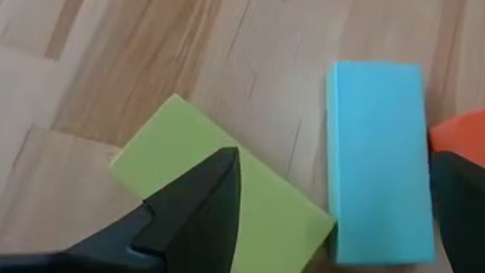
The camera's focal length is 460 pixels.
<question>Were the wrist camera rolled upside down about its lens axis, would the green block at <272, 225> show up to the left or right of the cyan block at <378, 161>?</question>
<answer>right</answer>
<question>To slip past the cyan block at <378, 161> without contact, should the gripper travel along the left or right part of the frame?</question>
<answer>left</answer>
